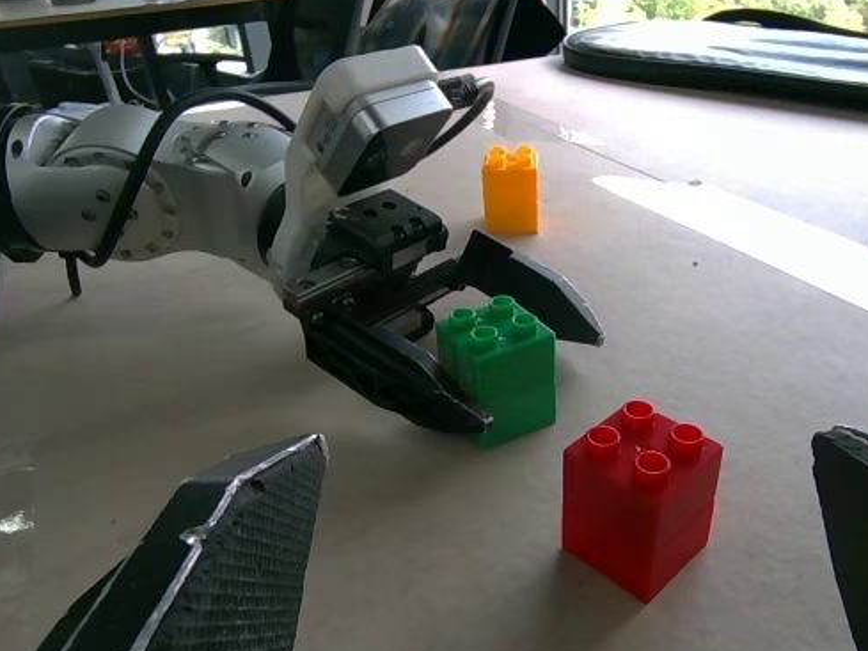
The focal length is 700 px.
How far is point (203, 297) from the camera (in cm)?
35.7
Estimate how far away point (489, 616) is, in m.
0.190
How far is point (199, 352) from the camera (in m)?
0.312
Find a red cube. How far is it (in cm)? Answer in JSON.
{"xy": [643, 499], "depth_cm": 17.6}
